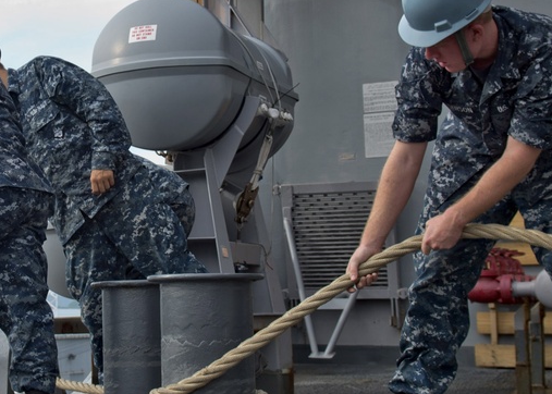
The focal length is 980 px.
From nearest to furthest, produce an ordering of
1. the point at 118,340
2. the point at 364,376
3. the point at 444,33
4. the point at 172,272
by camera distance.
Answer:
the point at 444,33
the point at 118,340
the point at 172,272
the point at 364,376

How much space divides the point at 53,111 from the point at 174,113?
0.99m

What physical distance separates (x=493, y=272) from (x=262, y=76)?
66.5 inches

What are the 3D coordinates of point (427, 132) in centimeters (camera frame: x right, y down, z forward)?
(46, -20, 301)

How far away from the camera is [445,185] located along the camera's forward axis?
3028 millimetres

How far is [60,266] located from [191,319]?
2433 mm

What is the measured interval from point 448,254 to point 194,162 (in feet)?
8.71

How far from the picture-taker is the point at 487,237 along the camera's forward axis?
110 inches

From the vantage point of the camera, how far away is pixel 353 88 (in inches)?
286

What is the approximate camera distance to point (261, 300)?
5.72 meters

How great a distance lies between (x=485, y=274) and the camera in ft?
17.1

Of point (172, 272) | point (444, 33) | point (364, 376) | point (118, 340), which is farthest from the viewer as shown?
point (364, 376)

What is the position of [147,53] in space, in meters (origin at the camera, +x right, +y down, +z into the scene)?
(-0.70, -0.78, 5.28)

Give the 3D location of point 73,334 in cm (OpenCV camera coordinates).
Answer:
(-112, 77, 536)

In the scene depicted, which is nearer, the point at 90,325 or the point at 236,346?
the point at 236,346

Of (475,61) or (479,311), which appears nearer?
(475,61)

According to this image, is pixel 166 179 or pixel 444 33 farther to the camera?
pixel 166 179

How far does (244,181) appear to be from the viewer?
5.66 meters

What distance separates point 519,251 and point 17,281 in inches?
128

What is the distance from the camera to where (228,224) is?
5.40 m

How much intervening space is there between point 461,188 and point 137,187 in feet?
5.47

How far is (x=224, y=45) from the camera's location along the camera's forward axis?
17.3 ft

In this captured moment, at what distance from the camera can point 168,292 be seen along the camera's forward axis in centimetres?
292
